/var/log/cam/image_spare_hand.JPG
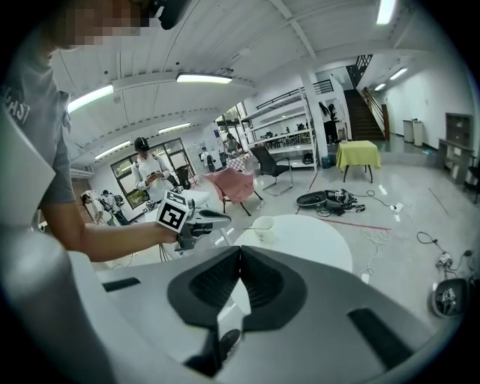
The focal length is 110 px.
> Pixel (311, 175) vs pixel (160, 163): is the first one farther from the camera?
yes
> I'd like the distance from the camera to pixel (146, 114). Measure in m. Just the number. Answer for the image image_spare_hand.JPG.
2.16
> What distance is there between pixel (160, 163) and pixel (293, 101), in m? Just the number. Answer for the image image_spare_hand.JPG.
3.15
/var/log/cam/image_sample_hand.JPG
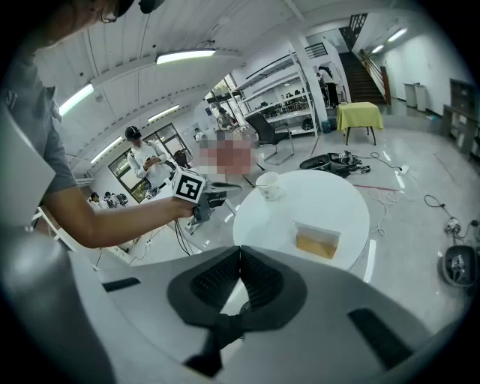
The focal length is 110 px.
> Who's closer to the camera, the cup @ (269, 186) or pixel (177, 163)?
cup @ (269, 186)
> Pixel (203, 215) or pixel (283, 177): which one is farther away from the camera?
pixel (283, 177)
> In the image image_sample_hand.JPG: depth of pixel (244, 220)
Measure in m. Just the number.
0.44
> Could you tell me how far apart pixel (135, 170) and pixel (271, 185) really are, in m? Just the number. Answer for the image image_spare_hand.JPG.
2.49
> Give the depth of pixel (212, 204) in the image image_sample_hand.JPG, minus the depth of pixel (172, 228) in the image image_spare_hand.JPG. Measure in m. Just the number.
0.09
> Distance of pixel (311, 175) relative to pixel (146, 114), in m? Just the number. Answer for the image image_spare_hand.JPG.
4.49
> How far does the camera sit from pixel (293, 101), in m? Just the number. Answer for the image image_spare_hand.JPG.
2.24
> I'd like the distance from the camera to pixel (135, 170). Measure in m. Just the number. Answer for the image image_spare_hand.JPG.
1.11
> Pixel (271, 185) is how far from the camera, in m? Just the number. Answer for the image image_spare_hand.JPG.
2.54
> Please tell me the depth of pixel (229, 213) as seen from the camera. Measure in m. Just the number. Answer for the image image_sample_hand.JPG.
1.62
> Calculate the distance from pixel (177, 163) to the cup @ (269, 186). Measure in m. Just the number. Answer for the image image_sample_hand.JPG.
3.93
